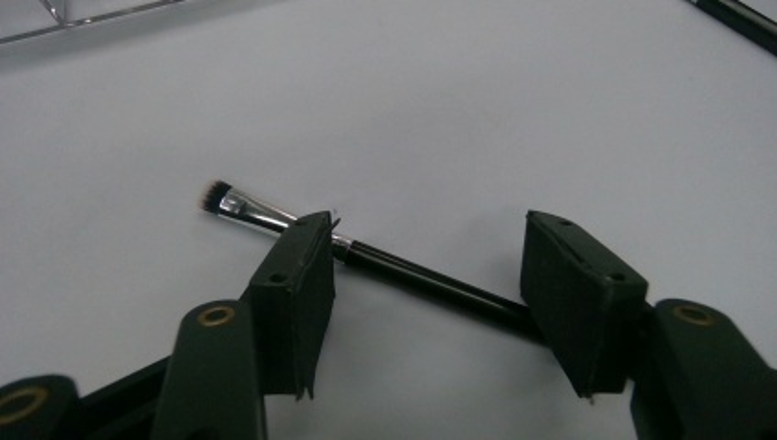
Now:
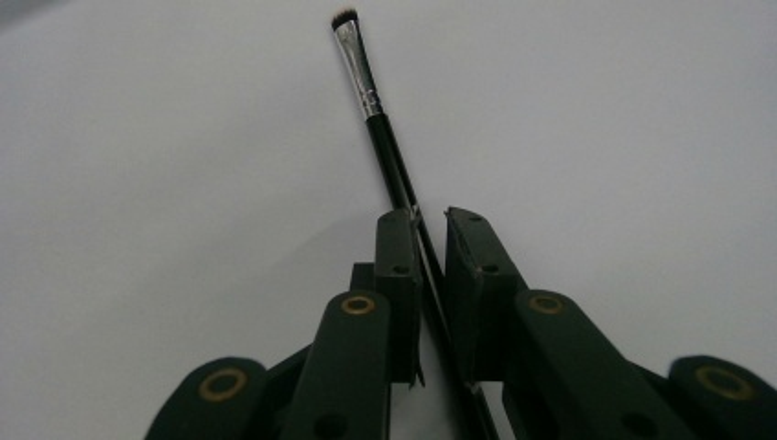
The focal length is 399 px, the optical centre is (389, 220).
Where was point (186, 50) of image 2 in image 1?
[180, 129]
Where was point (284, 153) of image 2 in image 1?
[231, 274]
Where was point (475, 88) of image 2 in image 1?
[471, 252]
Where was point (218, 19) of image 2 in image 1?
[226, 103]
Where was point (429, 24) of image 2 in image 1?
[442, 161]
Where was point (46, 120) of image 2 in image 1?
[17, 170]
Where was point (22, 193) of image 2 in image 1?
out of view
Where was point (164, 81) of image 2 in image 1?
[145, 157]
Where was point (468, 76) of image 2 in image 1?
[467, 234]
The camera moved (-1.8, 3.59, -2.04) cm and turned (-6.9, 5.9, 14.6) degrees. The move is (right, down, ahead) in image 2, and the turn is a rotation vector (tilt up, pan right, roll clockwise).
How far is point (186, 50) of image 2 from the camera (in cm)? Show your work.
In image 1: (180, 129)
Lens distortion: small
With the camera's turn undone = (180, 129) rotated by (6.9, -5.9, -14.6) degrees = (93, 137)
Disparity in x = 93 − 186 = -93 px
Pixels from centre = 93 − 389 = -296 px
Depth = (focal length × move right − pixels from centre × move ahead) / disparity = (399 × (-1.8) − (-296) × (-2.04)) / (-93) = (-718.2 − 603.84) / (-93) = -1322.04 / (-93) = 14.2 cm
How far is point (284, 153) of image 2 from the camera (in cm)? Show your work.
In image 1: (231, 274)
Lens distortion: small
With the camera's turn undone = (231, 274) rotated by (6.9, -5.9, -14.6) degrees = (198, 272)
Disparity in y = 272 − 153 = 119 px
Pixels from centre = 272 − 220 = 52 px
Depth = (focal length × move down − pixels from centre × move ahead) / disparity = (399 × 3.59 − 52 × (-2.04)) / 119 = (1432.41 − (-106.08)) / 119 = 1538.49 / 119 = 12.9 cm
